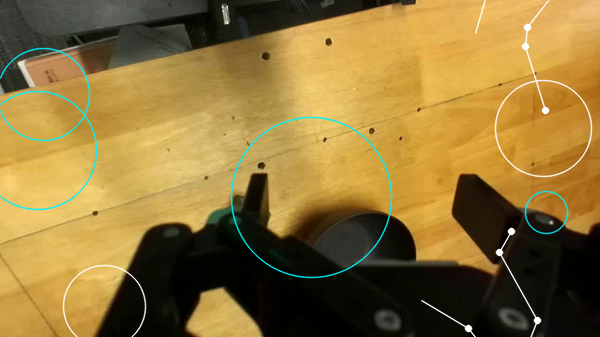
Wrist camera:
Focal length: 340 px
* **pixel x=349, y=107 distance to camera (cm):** 48
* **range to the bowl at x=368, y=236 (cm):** 53
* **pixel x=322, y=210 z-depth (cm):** 50
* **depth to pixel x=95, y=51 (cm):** 76
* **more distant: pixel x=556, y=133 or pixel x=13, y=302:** pixel x=556, y=133
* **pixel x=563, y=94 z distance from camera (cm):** 60
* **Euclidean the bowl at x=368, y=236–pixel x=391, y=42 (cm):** 29
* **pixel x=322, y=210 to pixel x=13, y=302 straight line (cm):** 39
